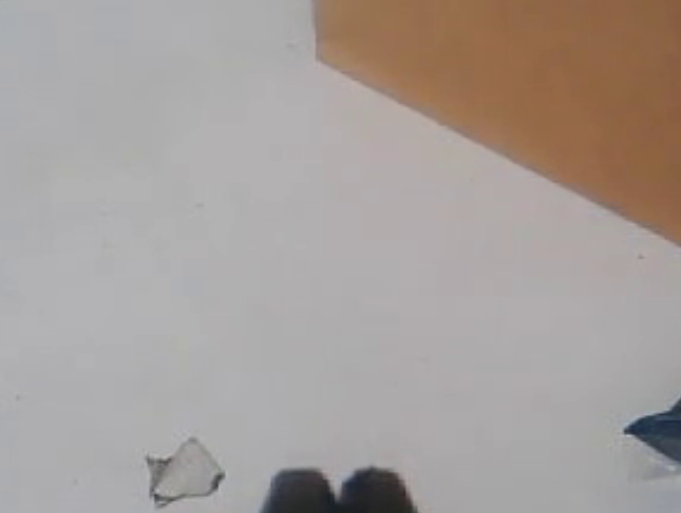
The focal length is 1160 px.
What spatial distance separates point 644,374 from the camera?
0.333 m

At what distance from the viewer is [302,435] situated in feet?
1.073

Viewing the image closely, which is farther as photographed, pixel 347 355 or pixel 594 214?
pixel 594 214

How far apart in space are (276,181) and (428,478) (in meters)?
0.152

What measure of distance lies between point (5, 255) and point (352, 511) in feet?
1.068

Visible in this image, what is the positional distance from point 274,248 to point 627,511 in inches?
6.01

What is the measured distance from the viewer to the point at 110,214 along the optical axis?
16.56 inches

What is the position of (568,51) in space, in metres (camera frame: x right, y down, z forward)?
(0.071, -0.064, 0.367)

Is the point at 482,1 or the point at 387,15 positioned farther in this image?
the point at 387,15

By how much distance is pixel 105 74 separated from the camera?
1.648 feet

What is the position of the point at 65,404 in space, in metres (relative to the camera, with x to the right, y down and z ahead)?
(-0.082, 0.044, 0.347)

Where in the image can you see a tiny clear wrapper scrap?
(188, 469)

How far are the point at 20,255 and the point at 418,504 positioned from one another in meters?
0.180

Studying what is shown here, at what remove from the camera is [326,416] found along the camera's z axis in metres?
0.332

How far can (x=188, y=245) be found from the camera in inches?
15.83

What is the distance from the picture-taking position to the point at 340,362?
0.348 metres

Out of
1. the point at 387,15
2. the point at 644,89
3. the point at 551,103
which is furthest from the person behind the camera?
the point at 387,15

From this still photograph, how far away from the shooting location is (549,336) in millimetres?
349
